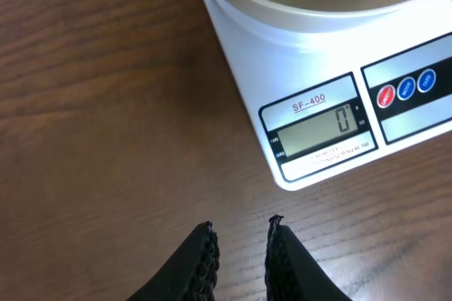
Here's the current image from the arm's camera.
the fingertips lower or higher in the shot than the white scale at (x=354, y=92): lower
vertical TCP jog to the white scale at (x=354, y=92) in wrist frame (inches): up by 0.5
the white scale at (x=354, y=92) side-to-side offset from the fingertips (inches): right by 2.9
